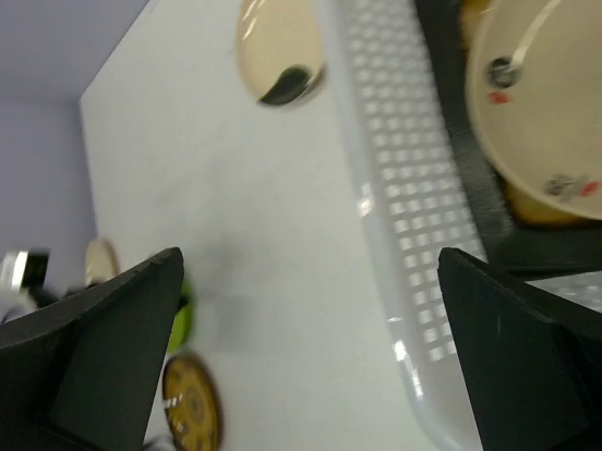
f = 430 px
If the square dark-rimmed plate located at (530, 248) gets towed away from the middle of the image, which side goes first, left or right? right
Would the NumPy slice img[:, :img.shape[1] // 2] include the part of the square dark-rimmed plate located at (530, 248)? no
